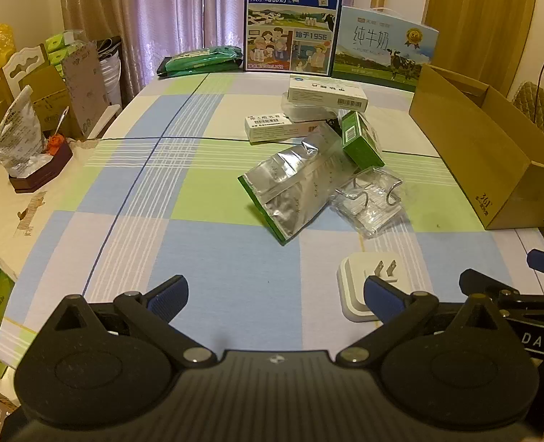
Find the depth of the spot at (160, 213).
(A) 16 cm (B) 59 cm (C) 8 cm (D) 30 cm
(D) 30 cm

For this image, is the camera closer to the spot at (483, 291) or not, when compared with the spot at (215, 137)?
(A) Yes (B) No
(A) Yes

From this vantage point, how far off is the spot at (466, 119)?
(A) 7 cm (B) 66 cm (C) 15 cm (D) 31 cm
(D) 31 cm

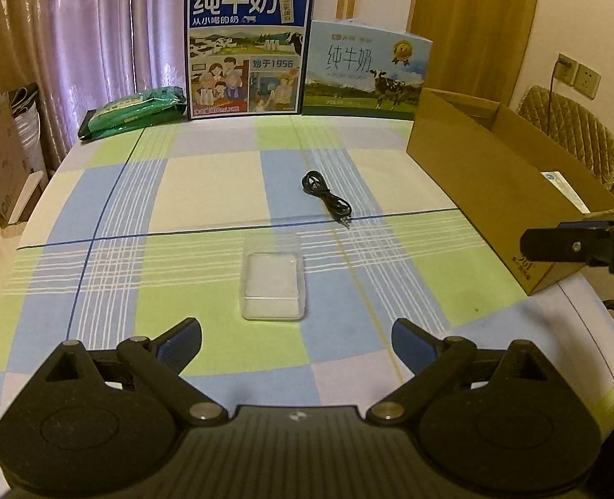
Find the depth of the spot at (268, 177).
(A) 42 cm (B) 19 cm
(A) 42 cm

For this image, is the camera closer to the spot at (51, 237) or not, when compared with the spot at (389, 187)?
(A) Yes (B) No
(A) Yes

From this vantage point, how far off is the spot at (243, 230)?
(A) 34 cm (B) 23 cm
(A) 34 cm

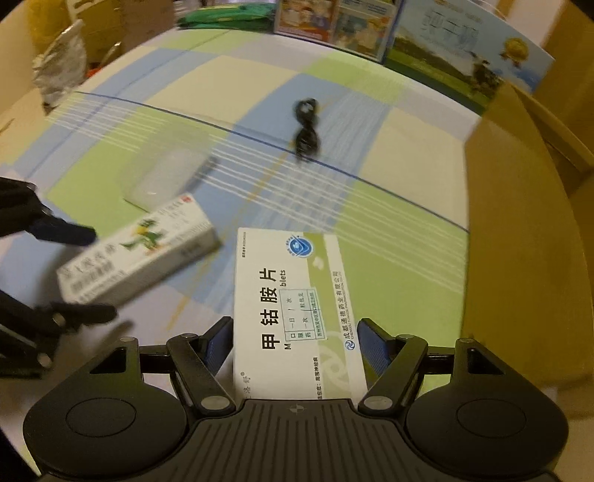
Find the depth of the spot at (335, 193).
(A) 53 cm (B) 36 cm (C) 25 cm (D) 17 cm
(C) 25 cm

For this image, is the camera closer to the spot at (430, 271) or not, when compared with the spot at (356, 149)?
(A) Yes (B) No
(A) Yes

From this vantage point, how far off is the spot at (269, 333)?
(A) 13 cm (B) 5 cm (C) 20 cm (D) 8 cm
(A) 13 cm

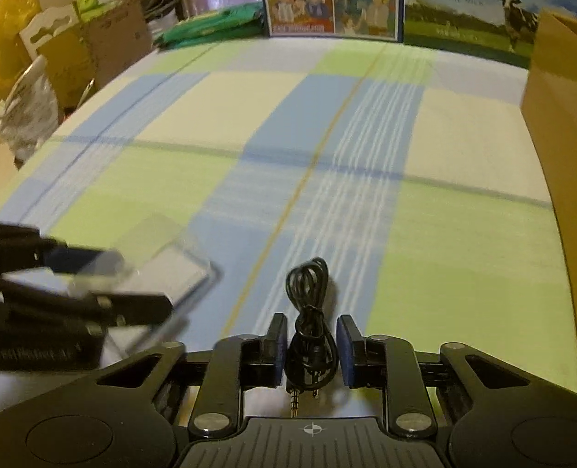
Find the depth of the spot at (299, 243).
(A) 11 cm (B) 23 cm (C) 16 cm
(B) 23 cm

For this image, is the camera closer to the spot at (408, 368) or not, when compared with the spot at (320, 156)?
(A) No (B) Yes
(B) Yes

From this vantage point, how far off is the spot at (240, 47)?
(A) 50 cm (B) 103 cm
(A) 50 cm

